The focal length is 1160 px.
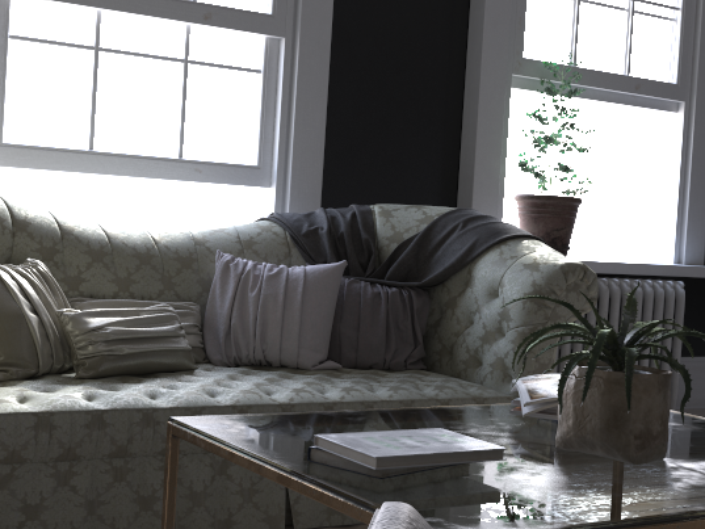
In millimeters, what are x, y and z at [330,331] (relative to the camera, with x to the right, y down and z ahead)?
(-89, 267, 4651)

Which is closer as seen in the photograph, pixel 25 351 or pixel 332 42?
pixel 25 351

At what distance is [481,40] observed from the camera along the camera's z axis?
616cm

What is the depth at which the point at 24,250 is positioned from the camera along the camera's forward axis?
14.3ft

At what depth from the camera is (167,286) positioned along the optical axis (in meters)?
4.67

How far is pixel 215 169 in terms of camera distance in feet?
17.9

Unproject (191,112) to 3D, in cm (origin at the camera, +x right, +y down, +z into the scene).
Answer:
(-75, -71, 541)

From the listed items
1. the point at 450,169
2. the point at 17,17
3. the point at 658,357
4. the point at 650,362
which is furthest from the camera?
the point at 650,362

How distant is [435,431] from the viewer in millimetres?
2402

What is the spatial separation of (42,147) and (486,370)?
212 cm

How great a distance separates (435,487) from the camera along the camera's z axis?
2120 mm

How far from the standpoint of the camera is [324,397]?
4.03m

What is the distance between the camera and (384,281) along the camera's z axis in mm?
4873

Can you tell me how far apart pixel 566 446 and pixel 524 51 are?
4170mm

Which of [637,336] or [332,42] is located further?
[332,42]

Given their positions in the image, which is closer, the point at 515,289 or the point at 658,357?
the point at 658,357

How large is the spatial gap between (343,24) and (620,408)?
12.4 feet

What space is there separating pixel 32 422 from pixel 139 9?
7.65 feet

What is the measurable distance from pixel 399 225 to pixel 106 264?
4.21ft

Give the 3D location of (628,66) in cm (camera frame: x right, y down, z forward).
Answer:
(162, -116, 679)

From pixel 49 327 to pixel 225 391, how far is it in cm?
65

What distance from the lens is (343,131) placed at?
5892 mm

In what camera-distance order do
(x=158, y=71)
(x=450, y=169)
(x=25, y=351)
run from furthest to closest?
1. (x=450, y=169)
2. (x=158, y=71)
3. (x=25, y=351)
